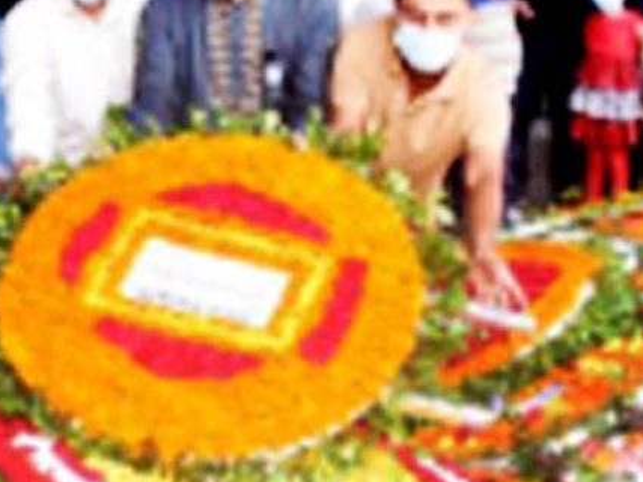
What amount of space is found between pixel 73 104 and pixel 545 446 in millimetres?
1645

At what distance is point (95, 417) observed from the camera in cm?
358

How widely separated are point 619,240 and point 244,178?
2.21 m

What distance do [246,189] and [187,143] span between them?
0.22 meters

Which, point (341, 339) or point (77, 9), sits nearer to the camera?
point (341, 339)

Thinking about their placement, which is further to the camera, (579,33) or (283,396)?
(579,33)

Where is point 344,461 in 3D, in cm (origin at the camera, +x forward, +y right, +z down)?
(368, 5, 45)

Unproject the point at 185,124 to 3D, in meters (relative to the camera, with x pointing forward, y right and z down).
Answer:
(4.62, -0.35, -0.30)

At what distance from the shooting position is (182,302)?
385 cm

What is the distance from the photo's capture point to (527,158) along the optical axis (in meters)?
8.52

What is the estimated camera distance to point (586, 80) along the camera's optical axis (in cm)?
828

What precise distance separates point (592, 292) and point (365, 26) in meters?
1.02

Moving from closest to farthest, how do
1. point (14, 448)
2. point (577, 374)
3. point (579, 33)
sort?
1. point (14, 448)
2. point (577, 374)
3. point (579, 33)

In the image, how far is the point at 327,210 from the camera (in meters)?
4.04

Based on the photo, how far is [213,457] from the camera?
3.56m

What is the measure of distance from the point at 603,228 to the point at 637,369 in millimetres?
1510

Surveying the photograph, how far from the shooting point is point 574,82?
8.39 meters

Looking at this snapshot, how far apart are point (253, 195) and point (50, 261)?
50cm

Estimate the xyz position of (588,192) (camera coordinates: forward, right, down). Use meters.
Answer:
(8.31, 1.23, -0.23)

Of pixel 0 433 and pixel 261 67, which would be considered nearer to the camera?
pixel 0 433

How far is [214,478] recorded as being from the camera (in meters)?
3.59

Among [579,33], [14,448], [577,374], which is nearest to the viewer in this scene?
[14,448]

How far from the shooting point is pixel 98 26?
496 centimetres
